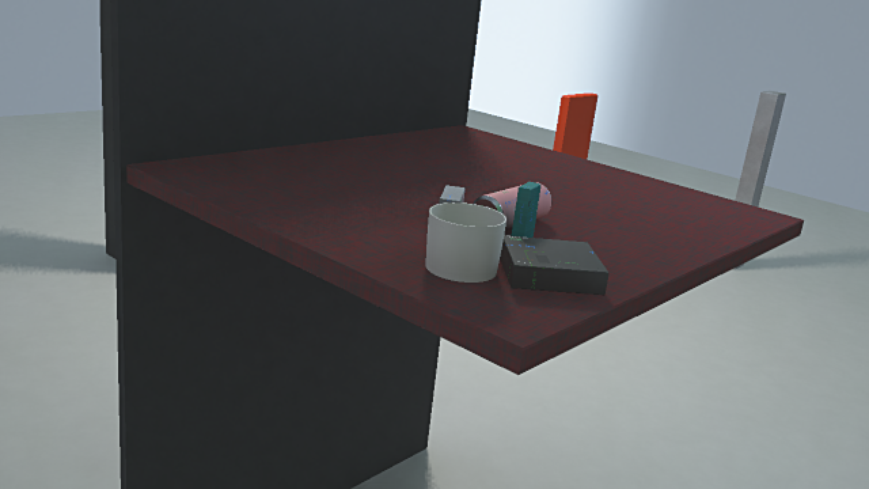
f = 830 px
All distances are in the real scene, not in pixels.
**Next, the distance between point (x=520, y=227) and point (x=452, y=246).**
7in.

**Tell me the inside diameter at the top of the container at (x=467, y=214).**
3in.

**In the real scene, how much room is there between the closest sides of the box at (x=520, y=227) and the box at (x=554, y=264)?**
2in.

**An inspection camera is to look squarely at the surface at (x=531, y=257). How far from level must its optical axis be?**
90°.

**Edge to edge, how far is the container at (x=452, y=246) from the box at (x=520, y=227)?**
3in.

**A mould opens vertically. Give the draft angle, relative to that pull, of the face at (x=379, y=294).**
0°.

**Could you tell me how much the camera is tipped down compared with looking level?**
19°.

